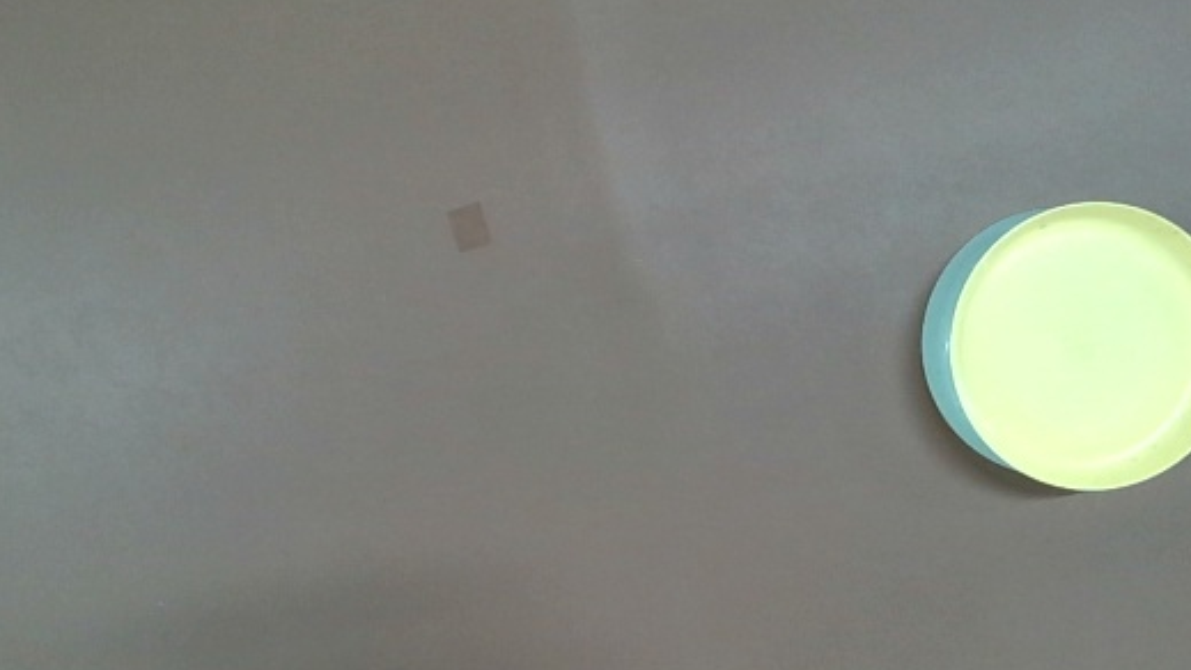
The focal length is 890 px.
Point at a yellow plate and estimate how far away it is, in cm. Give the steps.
Pixel: (1098, 345)
Endpoints: (1094, 203), (1094, 489)
Span in pixels = 489 - 203 = 286 px
Real span ≈ 18.6 cm
Depth = focal length · real span / span in pixels = 890 · 18.6 / 286 = 57.9 cm
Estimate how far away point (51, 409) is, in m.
0.623
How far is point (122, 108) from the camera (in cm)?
61.6
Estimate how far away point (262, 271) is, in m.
0.615
